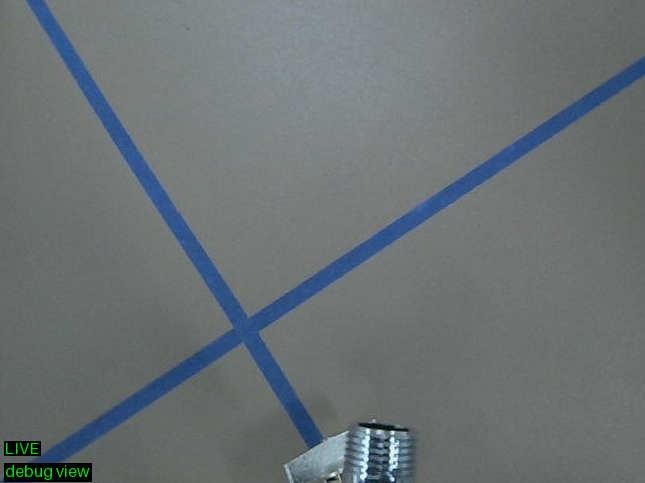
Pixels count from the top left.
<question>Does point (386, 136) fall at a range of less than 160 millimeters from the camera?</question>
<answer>No</answer>
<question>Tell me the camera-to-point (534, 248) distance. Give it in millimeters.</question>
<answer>327 millimeters</answer>
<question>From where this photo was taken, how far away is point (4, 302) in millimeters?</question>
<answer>335 millimeters</answer>
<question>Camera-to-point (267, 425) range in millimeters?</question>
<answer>316 millimeters</answer>
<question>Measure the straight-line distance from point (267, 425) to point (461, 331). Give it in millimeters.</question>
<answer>122 millimeters</answer>
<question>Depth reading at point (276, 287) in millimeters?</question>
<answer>330 millimeters</answer>
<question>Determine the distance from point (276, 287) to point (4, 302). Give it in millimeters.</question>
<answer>163 millimeters</answer>
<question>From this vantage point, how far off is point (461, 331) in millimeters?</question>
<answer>320 millimeters</answer>
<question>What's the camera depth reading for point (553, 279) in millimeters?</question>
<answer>324 millimeters</answer>
